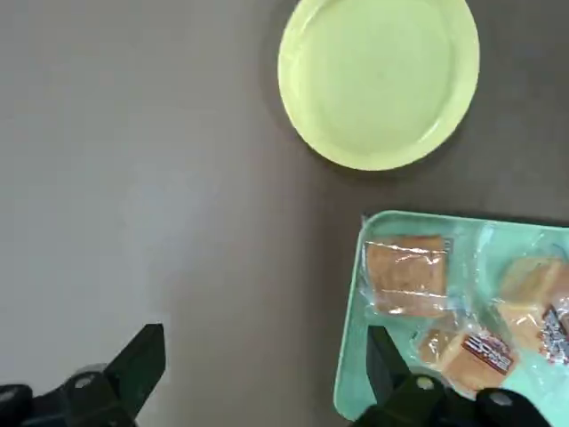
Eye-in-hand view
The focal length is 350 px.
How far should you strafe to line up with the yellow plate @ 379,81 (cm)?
Roughly 10 centimeters right for the yellow plate @ 379,81.
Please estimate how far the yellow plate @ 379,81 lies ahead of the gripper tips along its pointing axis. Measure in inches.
Still 8 inches.
